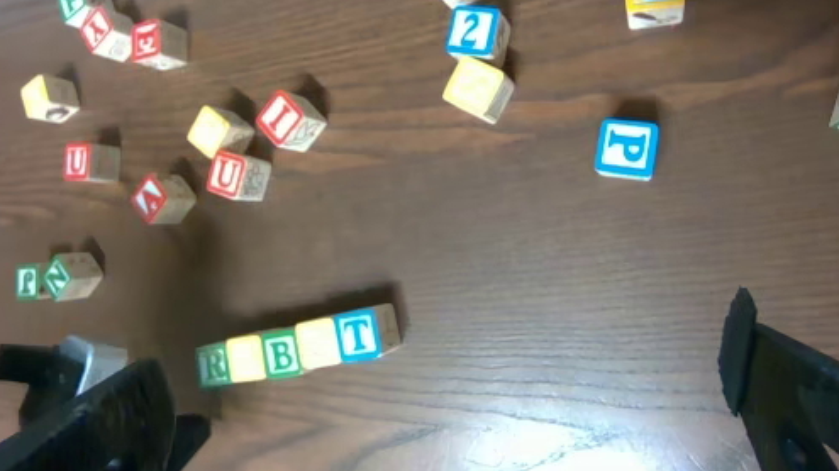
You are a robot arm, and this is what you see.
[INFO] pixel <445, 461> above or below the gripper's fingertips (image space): below
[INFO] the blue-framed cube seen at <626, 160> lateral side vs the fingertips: right
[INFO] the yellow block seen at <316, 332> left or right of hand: left
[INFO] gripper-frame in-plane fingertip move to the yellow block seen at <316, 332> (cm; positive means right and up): [-8, -17]
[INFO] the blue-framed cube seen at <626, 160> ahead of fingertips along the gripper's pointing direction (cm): 21
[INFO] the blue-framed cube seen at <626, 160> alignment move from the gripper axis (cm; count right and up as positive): [10, -4]
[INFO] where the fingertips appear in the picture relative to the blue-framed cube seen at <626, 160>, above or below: below
